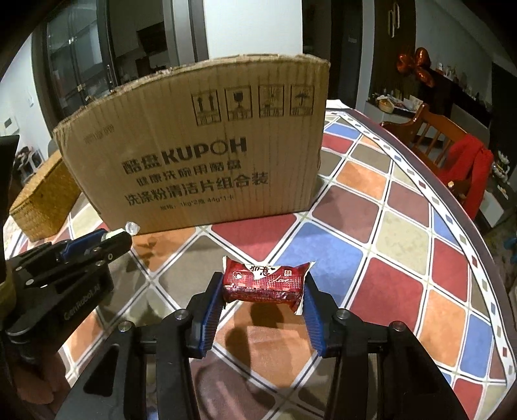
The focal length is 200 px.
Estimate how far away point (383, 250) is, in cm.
17.3
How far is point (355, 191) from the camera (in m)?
0.231
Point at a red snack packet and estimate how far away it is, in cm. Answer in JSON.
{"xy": [245, 282], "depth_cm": 10.2}
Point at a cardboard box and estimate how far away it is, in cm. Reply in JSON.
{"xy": [212, 140], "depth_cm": 13.1}
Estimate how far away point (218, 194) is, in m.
0.171
